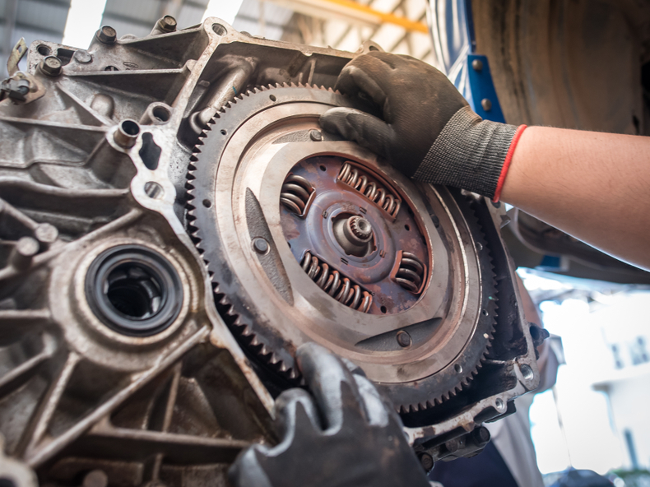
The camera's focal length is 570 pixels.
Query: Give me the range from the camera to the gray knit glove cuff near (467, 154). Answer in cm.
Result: 45.8 centimeters
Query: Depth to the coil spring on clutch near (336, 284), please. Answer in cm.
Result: 41.6 centimeters
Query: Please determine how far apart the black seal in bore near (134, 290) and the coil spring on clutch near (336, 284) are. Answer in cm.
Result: 14.9 centimeters
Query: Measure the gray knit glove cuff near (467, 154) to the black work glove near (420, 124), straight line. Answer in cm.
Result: 4.4 centimeters
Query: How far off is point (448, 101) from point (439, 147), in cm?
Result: 4.3 centimeters
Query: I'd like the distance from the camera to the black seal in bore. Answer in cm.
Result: 35.0 centimeters
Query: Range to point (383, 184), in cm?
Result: 48.7 centimeters
